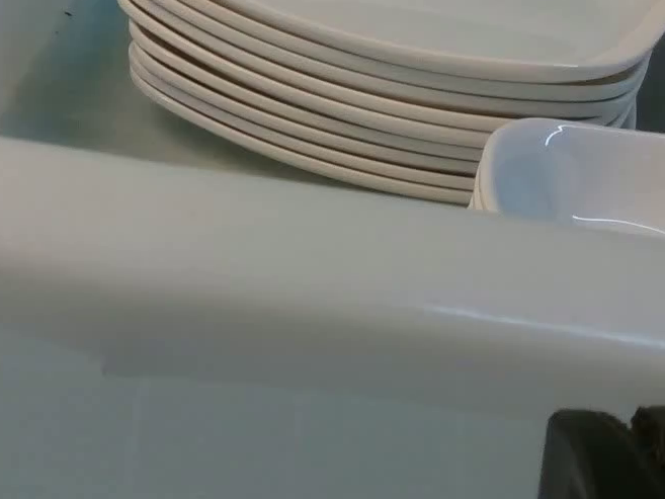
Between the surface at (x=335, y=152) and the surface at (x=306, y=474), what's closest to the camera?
the surface at (x=306, y=474)

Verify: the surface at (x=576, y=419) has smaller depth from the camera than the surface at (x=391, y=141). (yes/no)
yes

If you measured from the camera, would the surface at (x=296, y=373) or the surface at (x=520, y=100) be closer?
the surface at (x=296, y=373)

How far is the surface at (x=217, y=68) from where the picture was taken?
roughly 393 millimeters

